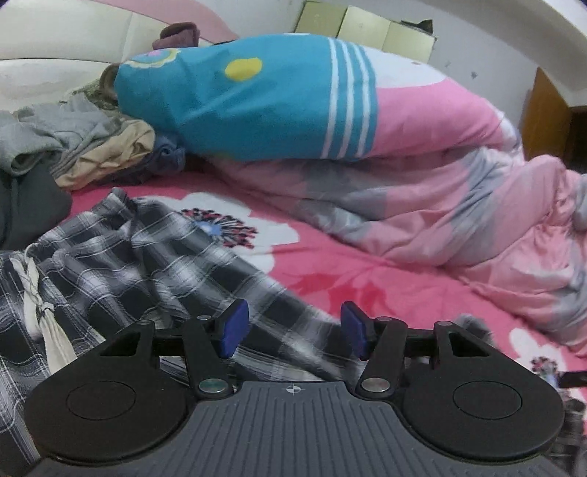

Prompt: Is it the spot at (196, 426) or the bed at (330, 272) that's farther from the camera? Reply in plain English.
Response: I think the bed at (330, 272).

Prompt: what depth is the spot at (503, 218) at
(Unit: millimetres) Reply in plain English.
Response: Roughly 402 mm from the viewpoint.

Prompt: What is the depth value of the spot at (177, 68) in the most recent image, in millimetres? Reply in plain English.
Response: 342 mm, roughly.

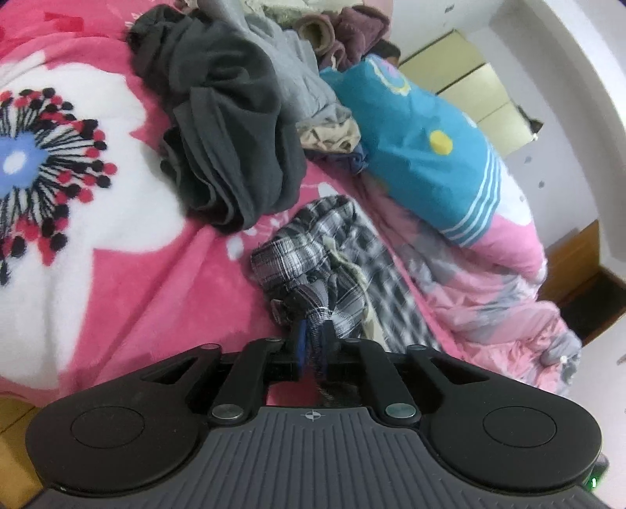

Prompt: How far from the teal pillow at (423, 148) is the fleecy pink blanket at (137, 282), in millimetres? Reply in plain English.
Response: About 534 mm apart.

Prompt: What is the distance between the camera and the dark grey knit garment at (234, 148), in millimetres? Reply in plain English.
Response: Approximately 183 mm.

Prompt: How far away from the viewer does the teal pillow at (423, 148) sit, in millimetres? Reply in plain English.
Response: That's 512 mm.

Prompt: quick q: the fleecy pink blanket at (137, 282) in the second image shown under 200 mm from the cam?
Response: yes

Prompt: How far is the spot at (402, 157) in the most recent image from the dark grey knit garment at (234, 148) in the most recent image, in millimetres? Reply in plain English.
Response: Somewhere around 409 mm.

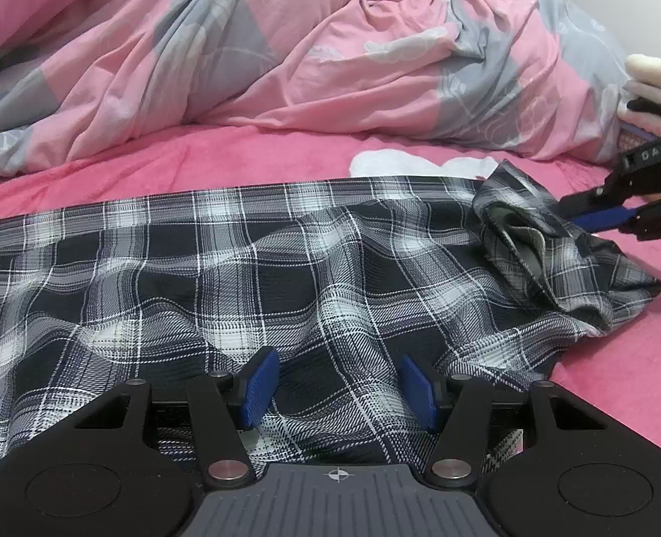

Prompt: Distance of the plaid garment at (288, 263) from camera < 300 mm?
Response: yes

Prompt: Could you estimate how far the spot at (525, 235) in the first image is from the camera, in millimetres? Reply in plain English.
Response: It's 427 mm away.

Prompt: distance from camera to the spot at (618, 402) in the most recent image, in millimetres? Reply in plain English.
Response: That's 131 mm.

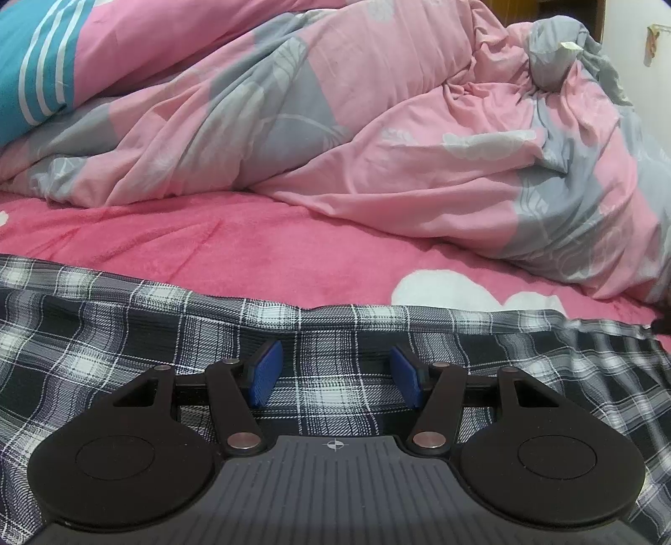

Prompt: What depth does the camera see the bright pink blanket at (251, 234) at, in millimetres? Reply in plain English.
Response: I'd say 239 mm.

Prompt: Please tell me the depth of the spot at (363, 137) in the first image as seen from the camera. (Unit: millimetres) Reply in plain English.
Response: The depth is 381 mm.

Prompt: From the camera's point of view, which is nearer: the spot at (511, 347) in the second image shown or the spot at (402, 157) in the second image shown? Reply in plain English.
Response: The spot at (402, 157) in the second image shown is the nearer one.

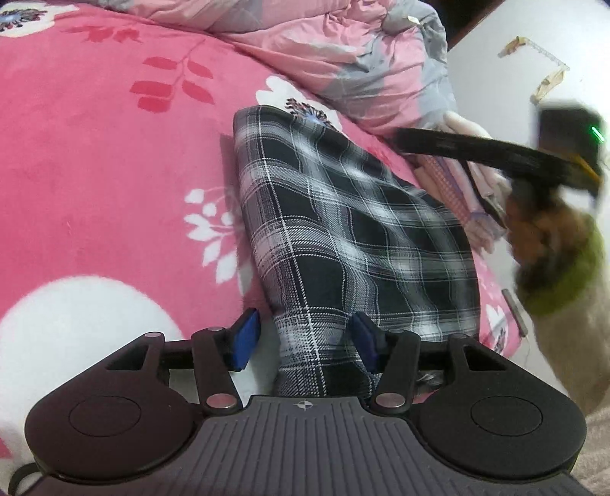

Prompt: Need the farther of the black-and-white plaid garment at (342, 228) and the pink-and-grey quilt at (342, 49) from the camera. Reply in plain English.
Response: My answer is the pink-and-grey quilt.

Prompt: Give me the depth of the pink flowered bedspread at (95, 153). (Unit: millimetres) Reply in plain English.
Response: Maybe 142 mm.

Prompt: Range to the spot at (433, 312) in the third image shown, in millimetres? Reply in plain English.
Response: Maybe 175 mm.

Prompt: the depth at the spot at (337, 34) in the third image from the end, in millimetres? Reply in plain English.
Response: 374 mm, roughly.

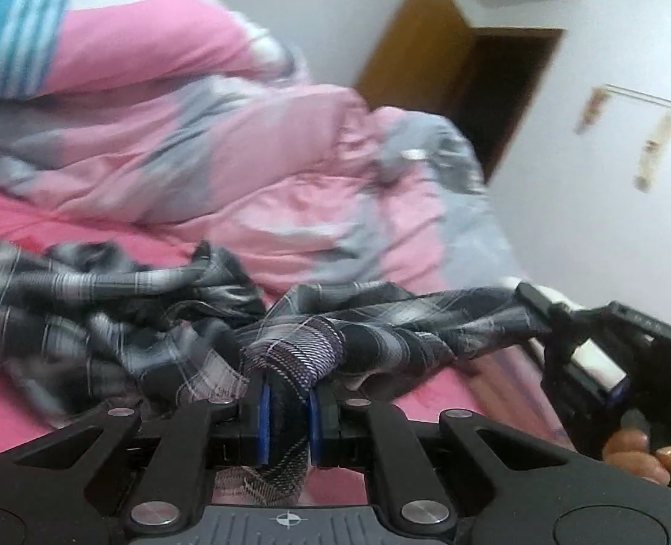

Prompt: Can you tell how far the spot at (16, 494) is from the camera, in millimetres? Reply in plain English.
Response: Somewhere near 55 mm.

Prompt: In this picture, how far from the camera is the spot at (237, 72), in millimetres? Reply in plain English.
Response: Depth: 698 mm.

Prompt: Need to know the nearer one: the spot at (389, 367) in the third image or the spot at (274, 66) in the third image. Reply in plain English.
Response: That's the spot at (389, 367) in the third image.

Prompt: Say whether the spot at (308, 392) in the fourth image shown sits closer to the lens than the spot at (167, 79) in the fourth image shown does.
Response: yes

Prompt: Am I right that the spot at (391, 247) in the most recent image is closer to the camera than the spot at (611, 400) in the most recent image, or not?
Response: no

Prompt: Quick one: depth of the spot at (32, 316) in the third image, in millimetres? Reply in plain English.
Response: The depth is 139 mm.

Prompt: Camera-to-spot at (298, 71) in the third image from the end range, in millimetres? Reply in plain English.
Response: Roughly 251 mm.

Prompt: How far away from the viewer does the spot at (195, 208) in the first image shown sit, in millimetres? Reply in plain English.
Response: 387 mm or so.

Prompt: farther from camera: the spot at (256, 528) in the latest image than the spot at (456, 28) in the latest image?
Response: no

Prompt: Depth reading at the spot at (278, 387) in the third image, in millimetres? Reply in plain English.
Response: I'd estimate 133 mm.

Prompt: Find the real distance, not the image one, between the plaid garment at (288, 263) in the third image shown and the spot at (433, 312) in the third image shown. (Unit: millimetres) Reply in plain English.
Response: It comes to 77 mm.

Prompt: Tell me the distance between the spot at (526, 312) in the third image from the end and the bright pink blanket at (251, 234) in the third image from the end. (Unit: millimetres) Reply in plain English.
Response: It comes to 221 mm.

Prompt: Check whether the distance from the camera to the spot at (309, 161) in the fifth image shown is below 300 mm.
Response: yes

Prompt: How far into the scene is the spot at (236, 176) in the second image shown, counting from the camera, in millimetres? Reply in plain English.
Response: The camera is 179 mm from the spot at (236, 176) in the second image shown.

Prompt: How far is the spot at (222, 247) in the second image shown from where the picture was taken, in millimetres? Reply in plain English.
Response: Maybe 189 mm.

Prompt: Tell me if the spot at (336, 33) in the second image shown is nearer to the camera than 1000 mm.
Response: yes

